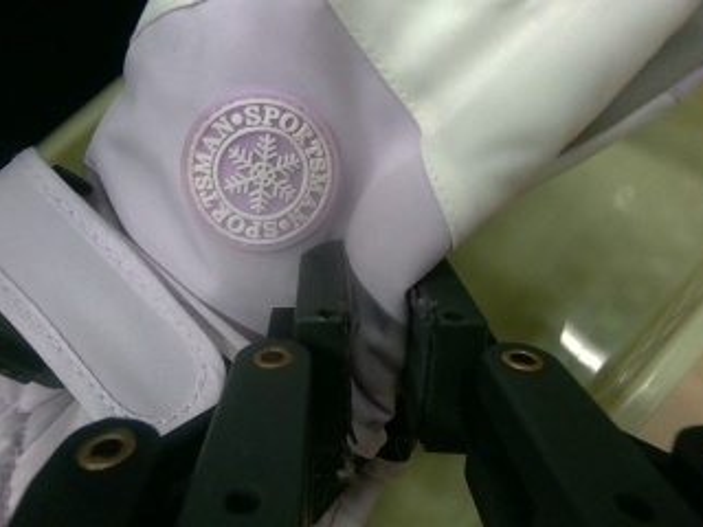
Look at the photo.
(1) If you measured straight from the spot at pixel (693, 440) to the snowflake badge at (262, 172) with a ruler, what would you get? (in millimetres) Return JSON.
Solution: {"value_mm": 77}
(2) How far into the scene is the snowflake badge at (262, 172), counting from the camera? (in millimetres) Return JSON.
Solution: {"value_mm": 91}
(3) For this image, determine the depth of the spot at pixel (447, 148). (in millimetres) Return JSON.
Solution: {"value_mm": 88}
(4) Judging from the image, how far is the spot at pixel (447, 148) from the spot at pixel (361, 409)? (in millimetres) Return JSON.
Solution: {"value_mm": 53}
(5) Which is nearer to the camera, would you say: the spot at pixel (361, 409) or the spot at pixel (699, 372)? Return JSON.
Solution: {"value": "spot at pixel (361, 409)"}
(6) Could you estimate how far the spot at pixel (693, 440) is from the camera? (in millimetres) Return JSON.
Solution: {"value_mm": 60}
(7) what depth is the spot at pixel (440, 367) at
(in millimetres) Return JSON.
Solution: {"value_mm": 80}
